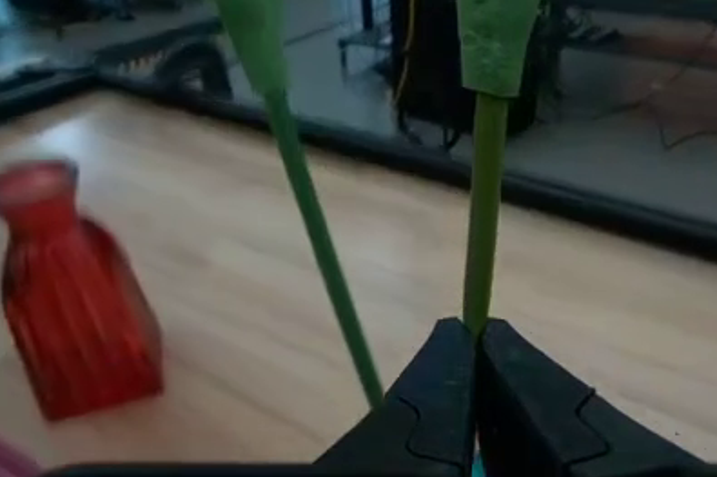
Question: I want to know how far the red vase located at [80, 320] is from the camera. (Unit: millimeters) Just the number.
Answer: 247

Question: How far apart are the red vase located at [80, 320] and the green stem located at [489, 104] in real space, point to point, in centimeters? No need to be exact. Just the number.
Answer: 22

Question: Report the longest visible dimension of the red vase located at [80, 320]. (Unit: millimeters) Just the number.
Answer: 112

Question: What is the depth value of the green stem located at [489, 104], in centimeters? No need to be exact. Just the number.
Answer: 9

